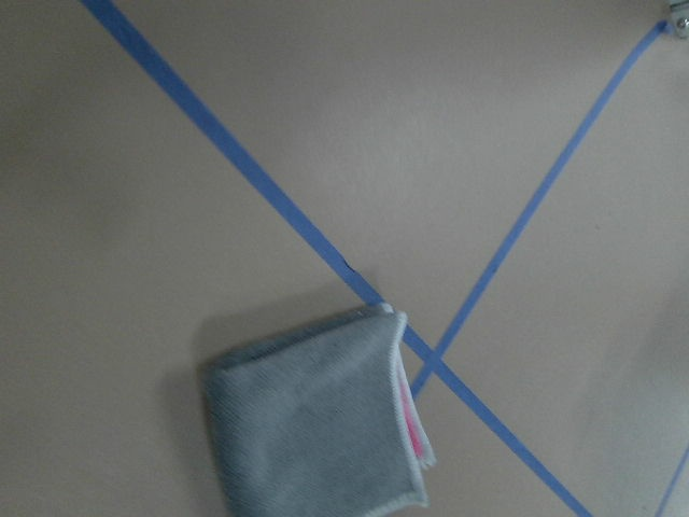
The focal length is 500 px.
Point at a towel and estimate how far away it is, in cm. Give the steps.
Position in the image: (319, 436)
Edge pixels: (213, 443), (413, 403)
Size in pixels = sqrt((413 - 213)**2 + (443 - 403)**2) = 204 px
Physical size ~ 12.9 cm
Distance = focal length * physical size / size in pixels = 500 * 12.9 / 204 = 31.6 cm
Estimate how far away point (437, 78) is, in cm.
35.1
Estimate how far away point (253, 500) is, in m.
0.28
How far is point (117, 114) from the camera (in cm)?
25.7
